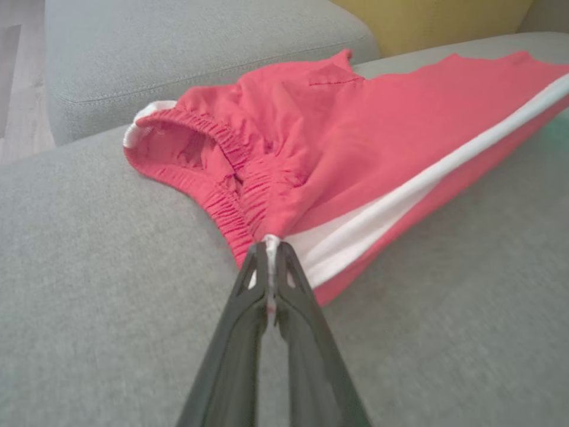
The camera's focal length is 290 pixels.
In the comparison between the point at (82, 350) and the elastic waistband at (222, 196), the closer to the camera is the point at (82, 350).
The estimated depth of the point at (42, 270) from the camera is 15.3 cm.
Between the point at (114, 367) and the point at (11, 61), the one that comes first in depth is the point at (114, 367).
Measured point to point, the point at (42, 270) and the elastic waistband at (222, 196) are 11.0 cm apart.
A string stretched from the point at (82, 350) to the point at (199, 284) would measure 6.1 cm.
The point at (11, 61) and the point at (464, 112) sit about 177.7 cm from each other.
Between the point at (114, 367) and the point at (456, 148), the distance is 22.0 cm.
